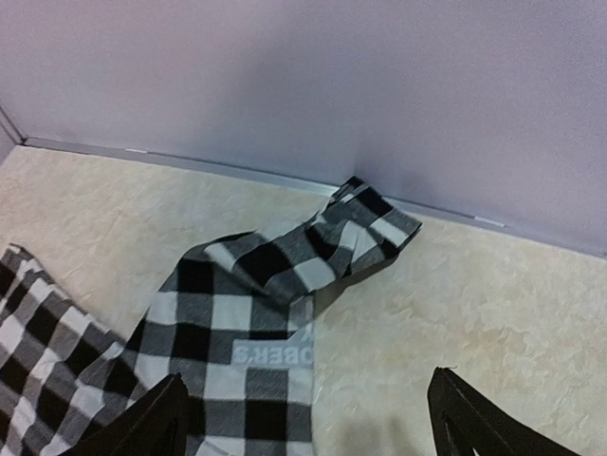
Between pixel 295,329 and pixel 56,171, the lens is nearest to pixel 295,329.
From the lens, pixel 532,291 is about 30cm away.
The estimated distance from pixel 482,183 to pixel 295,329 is 25cm.
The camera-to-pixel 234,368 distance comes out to 27cm.
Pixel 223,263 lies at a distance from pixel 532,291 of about 34cm.
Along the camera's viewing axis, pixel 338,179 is 38cm out.
